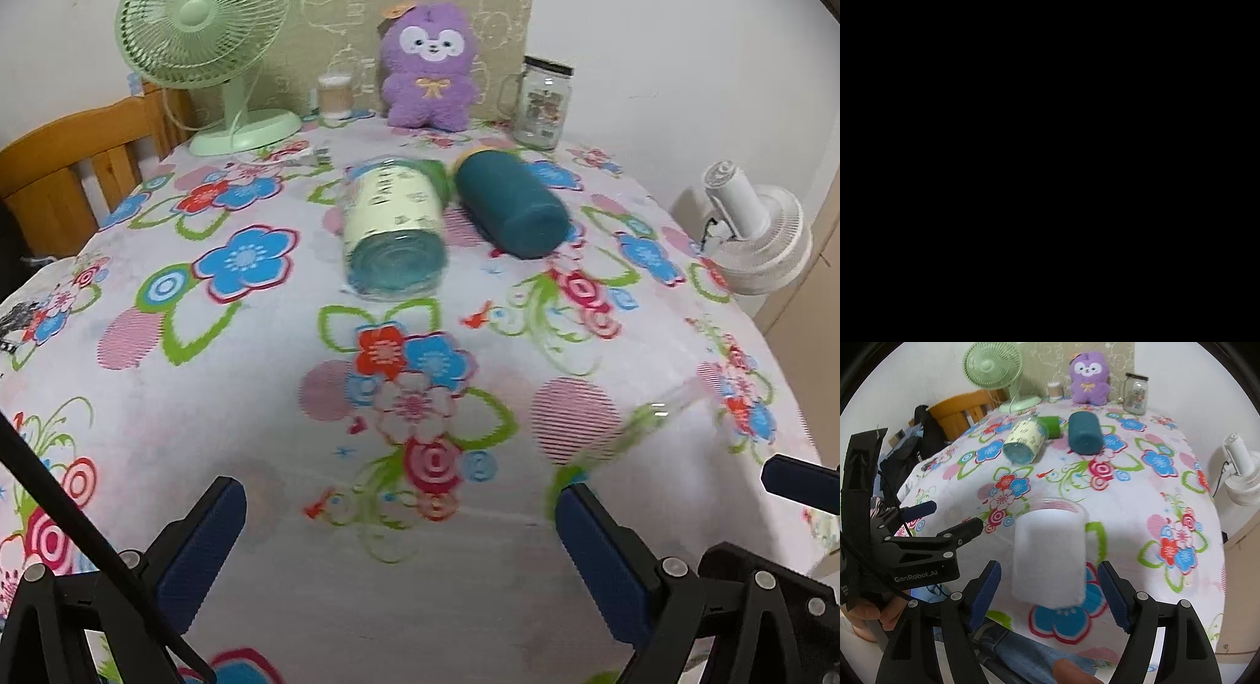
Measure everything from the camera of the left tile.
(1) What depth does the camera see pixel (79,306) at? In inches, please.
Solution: Around 9 inches.
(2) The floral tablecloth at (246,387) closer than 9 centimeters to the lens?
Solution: No.
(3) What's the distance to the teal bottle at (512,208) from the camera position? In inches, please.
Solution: Its depth is about 10 inches.
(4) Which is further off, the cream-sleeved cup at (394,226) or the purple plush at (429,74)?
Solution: The purple plush, it's more distant.
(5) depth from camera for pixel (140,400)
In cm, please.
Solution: Approximately 18 centimeters.
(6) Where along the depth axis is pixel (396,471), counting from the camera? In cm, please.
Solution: Looks like 17 centimeters.
